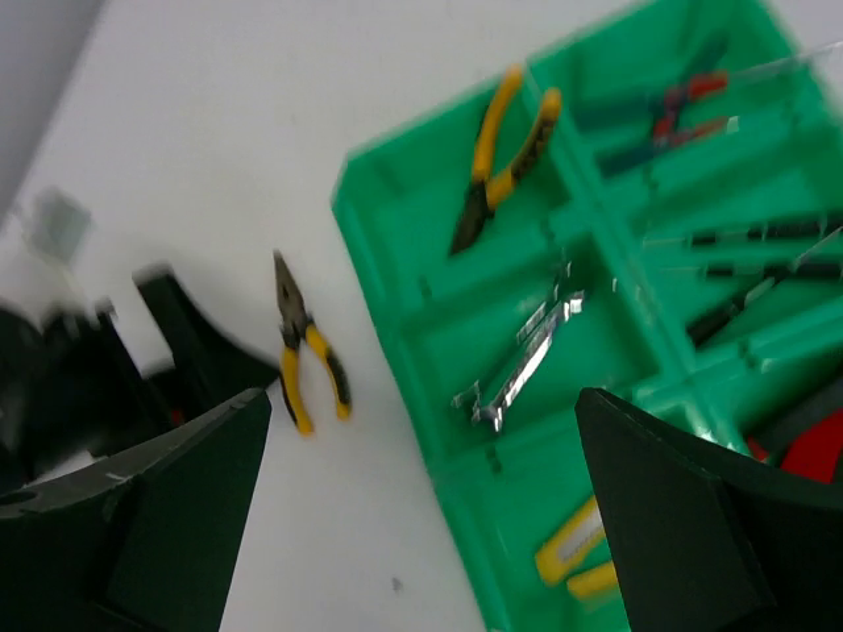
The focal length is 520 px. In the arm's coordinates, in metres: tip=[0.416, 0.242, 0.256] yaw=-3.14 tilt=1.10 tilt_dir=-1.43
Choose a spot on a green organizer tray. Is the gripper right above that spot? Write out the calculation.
Green organizer tray: at (445, 315)
Going straight down, the gripper lands at: (516, 426)
Gap right in the image ≈ -0.045 m
Gap up in the image ≈ 0.081 m
Image right, in the arm's axes = (cos(yaw), sin(yaw)) = (cos(-3.14), sin(-3.14)) = (-1.000, -0.002)
Image up, in the arm's axes = (-sin(yaw), cos(yaw)) = (0.002, -1.000)
Move = gap right * image right + gap up * image up = -0.045 * (-1.000, -0.002) + 0.081 * (0.002, -1.000) = (0.045, -0.081) m
Target = tip + move = (0.416, 0.242) + (0.045, -0.081) = (0.461, 0.161) m
Length of the move = sqrt(0.045^2 + (-0.081)^2) = 0.093 m
Lined up (within 0.02 m)? 0.093 >= 0.02, so no
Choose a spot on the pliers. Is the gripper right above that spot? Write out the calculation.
Pliers: at (299, 328)
Going straight down, the gripper lands at: (516, 426)
Gap right in the image ≈ -0.177 m
Gap up in the image ≈ 0.084 m
Image right, in the arm's axes = (cos(yaw), sin(yaw)) = (cos(-3.14), sin(-3.14)) = (-1.000, -0.002)
Image up, in the arm's axes = (-sin(yaw), cos(yaw)) = (0.002, -1.000)
Move = gap right * image right + gap up * image up = -0.177 * (-1.000, -0.002) + 0.084 * (0.002, -1.000) = (0.177, -0.084) m
Target = tip + move = (0.416, 0.242) + (0.177, -0.084) = (0.593, 0.158) m
Length of the move = sqrt(0.177^2 + (-0.084)^2) = 0.196 m
Lined up (within 0.02 m)? 0.196 >= 0.02, so no
